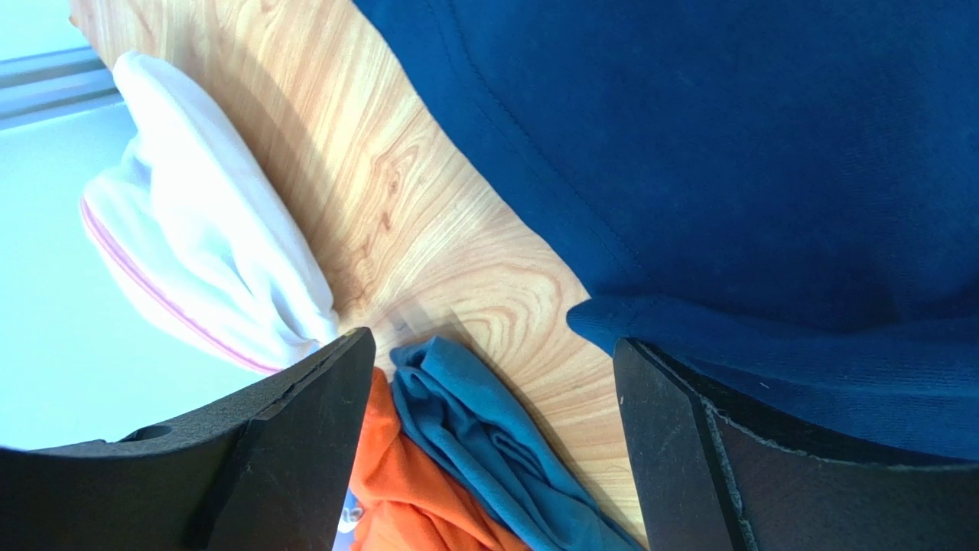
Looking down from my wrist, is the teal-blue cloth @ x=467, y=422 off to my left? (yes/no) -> Yes
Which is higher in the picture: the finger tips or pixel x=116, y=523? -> The finger tips
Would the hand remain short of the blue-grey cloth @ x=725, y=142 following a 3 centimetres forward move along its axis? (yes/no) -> No
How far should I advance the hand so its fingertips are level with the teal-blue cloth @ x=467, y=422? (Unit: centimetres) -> 1.4
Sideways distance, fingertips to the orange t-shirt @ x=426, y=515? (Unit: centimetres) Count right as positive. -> -3.0
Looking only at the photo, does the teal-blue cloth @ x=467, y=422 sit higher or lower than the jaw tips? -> Lower
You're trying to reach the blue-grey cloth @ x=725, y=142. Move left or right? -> right
